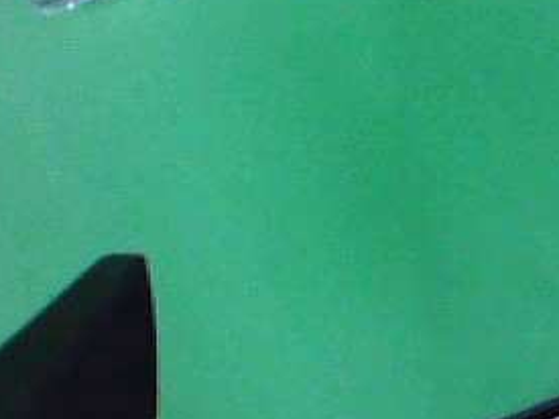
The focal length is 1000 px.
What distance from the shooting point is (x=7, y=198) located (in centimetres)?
41.0

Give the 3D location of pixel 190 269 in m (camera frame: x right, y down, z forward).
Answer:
(-0.035, 0.023, 0.406)

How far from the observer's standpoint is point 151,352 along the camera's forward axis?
12.3cm

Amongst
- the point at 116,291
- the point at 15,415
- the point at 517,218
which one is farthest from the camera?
the point at 517,218

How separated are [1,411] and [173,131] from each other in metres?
0.32

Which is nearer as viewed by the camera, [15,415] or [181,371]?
[15,415]

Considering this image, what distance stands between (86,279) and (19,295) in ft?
1.02

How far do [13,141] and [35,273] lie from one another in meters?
0.05

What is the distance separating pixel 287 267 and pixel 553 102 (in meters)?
0.12

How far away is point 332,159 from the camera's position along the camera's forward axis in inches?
15.75

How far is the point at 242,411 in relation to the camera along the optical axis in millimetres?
408

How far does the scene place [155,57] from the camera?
0.40 m

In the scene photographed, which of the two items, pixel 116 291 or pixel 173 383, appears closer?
pixel 116 291

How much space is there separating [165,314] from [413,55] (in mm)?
140

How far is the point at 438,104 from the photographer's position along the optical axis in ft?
1.30

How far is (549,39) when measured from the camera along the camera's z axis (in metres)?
0.39

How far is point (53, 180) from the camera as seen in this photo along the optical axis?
40.8 cm

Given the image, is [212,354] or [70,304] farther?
[212,354]

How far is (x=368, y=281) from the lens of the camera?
402 mm

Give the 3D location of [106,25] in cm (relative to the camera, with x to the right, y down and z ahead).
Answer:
(-6.9, -7.3, 40.3)

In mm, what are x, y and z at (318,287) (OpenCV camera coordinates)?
(15, 30, 404)

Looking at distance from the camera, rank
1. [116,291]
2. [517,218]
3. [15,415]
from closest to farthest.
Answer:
[15,415], [116,291], [517,218]

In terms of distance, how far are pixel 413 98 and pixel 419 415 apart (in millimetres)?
123
